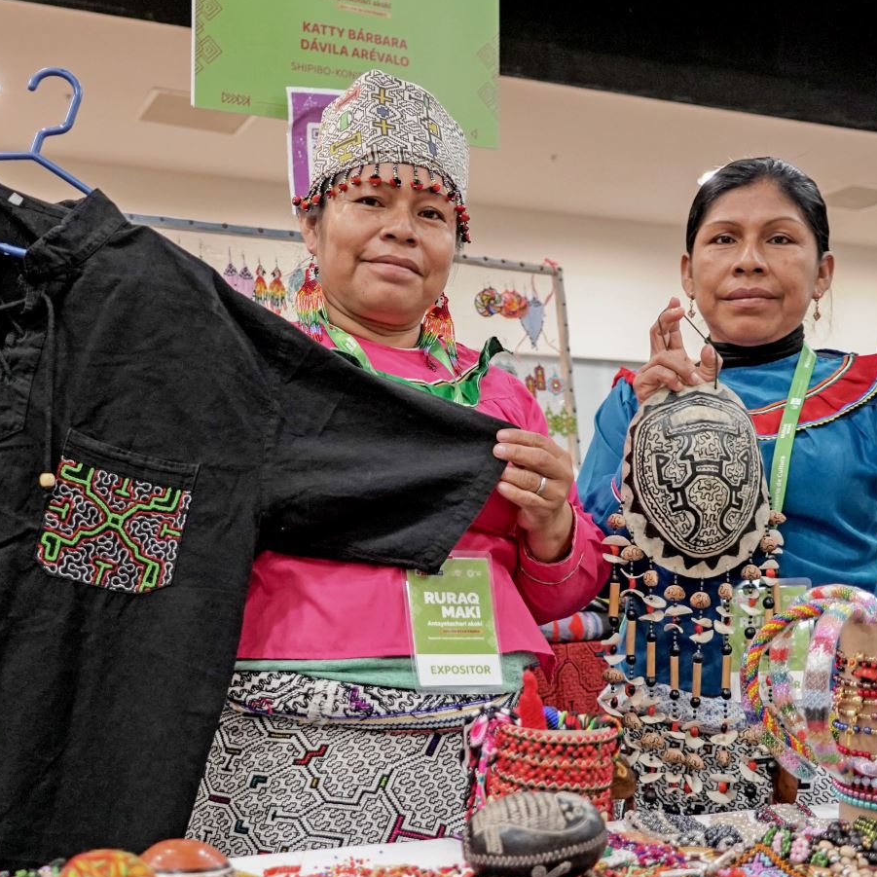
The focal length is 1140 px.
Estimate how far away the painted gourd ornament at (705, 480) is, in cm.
163.6
